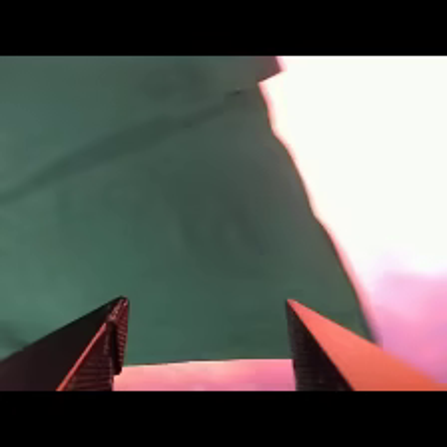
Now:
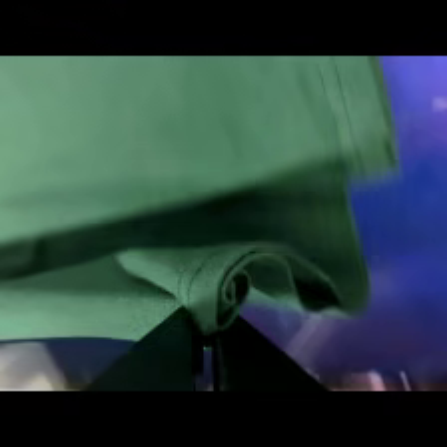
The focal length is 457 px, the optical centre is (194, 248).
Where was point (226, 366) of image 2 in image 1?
on the gripper
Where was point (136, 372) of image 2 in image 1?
on the gripper
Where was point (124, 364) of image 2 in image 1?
on the gripper
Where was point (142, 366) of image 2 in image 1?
on the gripper
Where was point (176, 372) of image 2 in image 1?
on the gripper
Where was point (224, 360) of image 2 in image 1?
on the gripper
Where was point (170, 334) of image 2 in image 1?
on the gripper
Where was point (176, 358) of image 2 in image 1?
on the gripper
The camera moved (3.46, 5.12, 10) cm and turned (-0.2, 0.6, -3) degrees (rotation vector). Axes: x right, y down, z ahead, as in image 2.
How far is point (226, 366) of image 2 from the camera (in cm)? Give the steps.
Same point in image 1: it moves with the camera, so can't triangulate
Depth ≈ 12.3 cm
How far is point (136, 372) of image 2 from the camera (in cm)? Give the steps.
Same point in image 1: it moves with the camera, so can't triangulate
Depth ≈ 10.5 cm
